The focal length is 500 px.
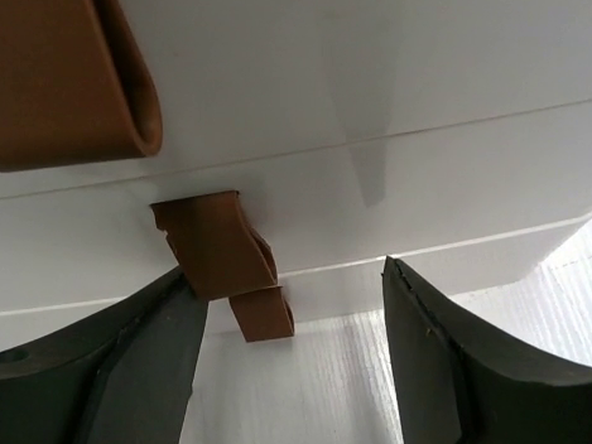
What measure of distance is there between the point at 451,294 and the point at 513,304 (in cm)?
2.9

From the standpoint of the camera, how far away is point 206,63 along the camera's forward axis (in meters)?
0.077

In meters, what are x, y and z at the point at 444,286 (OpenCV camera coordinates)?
(0.066, 0.029, 0.217)

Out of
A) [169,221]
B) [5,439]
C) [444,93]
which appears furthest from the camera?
[169,221]

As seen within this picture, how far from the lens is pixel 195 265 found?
124 millimetres

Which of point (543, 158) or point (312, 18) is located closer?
point (312, 18)

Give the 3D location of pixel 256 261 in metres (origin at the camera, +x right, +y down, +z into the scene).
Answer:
(-0.010, 0.010, 0.125)

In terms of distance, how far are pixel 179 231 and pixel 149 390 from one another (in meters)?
0.035

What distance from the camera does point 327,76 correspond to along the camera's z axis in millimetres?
83

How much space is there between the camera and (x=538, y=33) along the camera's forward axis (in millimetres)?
80

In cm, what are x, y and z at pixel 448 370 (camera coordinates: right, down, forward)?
(2.5, 2.4, 7.8)

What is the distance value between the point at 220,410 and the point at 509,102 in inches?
7.26

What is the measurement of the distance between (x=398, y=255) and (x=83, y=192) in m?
0.103

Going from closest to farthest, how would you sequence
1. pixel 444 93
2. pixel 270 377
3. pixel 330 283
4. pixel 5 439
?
pixel 5 439 → pixel 444 93 → pixel 330 283 → pixel 270 377

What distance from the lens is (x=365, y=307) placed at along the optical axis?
0.741 ft

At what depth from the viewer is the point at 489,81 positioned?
0.090 m

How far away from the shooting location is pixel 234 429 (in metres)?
0.221

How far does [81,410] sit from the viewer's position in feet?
0.234

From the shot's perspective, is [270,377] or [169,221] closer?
[169,221]

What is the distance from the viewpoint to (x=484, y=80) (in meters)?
0.089

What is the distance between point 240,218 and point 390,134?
0.128ft

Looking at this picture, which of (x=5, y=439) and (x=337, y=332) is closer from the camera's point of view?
(x=5, y=439)

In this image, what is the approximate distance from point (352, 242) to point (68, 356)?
9.3cm
